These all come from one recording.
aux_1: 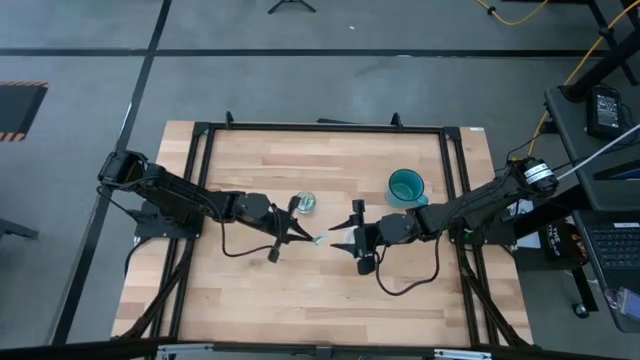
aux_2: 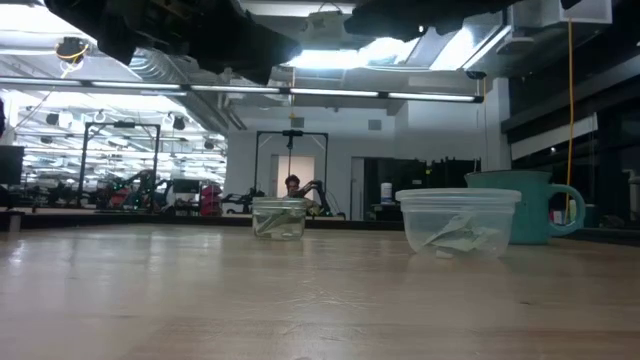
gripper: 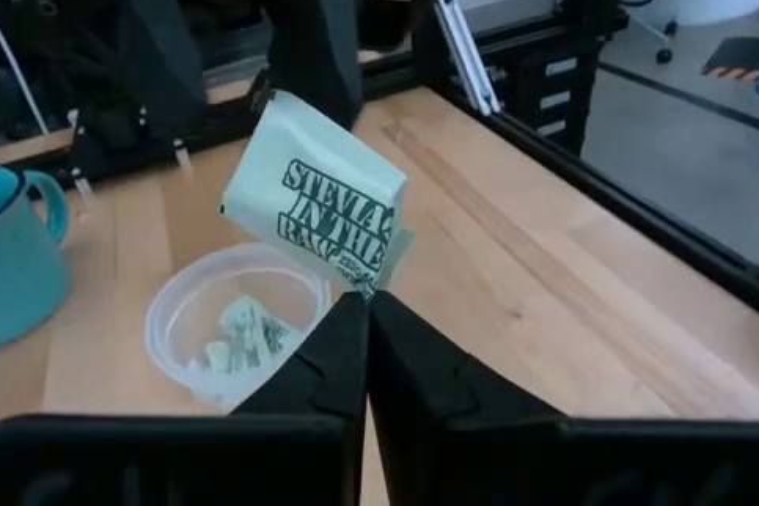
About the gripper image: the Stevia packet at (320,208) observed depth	11 cm
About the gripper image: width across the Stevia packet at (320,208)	4 cm
